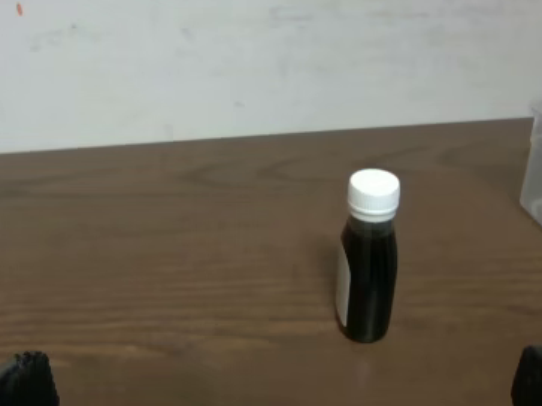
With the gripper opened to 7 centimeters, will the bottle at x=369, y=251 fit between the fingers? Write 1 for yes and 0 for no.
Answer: 1
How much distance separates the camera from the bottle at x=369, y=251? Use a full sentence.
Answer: Seen from the camera, the bottle at x=369, y=251 lies at a depth of 29.0 centimeters.
